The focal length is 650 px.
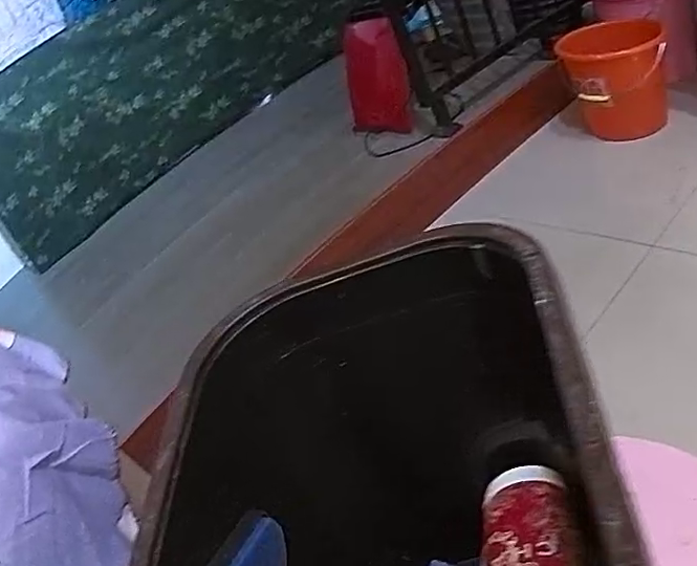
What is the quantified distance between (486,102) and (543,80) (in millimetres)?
206

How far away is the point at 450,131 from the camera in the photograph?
5.287ft

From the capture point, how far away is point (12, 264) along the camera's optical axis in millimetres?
2579

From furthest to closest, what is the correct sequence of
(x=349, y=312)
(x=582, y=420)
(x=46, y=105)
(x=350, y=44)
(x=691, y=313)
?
1. (x=46, y=105)
2. (x=350, y=44)
3. (x=691, y=313)
4. (x=349, y=312)
5. (x=582, y=420)

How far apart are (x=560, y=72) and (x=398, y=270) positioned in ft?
5.278

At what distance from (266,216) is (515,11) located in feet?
3.175

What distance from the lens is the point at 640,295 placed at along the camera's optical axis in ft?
3.482

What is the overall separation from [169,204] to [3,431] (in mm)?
1908

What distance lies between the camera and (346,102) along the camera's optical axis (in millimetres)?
2163

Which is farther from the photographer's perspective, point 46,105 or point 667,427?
point 46,105

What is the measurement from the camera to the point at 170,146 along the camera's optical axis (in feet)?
8.092

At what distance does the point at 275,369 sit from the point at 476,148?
1.334m

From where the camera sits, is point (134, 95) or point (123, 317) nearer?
point (123, 317)

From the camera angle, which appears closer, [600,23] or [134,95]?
[600,23]

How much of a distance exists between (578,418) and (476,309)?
0.509 feet

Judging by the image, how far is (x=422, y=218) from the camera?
5.100ft

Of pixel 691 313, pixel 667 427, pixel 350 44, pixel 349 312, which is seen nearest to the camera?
pixel 349 312

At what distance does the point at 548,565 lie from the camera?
0.334 meters

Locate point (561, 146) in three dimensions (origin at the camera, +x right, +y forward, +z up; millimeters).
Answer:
(543, 1608, 368)

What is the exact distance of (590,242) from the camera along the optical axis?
4.078ft

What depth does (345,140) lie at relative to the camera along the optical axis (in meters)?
1.870

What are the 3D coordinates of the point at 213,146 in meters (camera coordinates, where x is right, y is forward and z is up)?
(-0.541, 2.458, 0.530)

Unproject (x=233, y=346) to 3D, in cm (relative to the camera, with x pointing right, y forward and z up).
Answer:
(-6.7, 37.0, -3.5)
